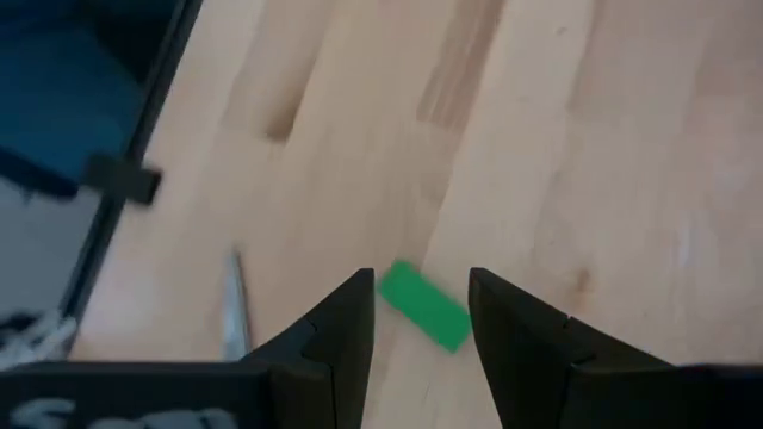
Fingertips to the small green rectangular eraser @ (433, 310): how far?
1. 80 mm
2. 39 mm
1
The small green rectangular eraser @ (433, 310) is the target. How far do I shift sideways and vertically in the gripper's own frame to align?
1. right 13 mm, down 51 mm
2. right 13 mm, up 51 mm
1
